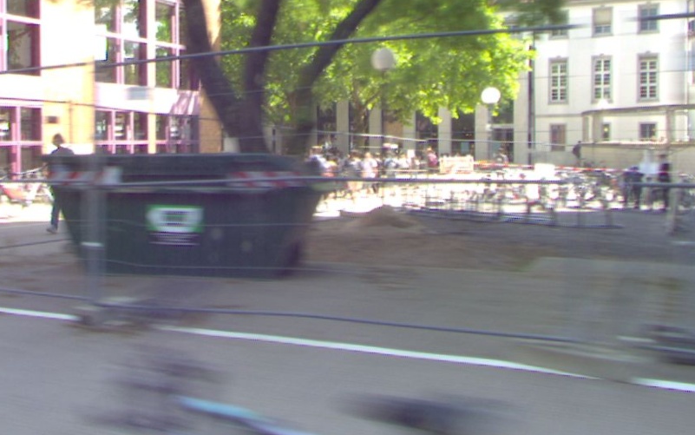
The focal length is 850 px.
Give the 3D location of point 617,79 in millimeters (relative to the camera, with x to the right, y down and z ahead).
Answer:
(19328, -9832, 66568)

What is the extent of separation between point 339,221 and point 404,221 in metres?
2.20

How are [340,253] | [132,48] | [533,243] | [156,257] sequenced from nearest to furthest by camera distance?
[156,257] → [340,253] → [533,243] → [132,48]

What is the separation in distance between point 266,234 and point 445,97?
45.1 metres

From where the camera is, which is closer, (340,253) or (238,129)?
(238,129)

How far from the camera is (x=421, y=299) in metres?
7.54

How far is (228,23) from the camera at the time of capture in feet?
144

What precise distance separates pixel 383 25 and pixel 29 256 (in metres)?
12.8

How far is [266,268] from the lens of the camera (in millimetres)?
5947

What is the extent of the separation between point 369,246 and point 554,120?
55.4m

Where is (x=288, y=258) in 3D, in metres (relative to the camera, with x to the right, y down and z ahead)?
(-0.61, 0.39, 8.68)

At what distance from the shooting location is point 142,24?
33.8m

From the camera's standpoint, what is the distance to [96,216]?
6371 millimetres

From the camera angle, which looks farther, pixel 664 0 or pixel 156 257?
pixel 664 0

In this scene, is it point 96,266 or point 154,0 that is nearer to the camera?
point 96,266

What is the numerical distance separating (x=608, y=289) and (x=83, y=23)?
25.5 metres

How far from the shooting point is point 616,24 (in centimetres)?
6625

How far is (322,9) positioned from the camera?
18.8 metres

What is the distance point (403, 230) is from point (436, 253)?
3264mm

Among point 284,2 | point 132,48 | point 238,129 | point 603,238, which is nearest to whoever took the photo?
point 284,2

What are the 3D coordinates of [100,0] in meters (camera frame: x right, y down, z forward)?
(-4.86, -4.12, 16.11)

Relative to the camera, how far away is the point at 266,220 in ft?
19.5

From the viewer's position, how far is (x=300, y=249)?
9.25 m
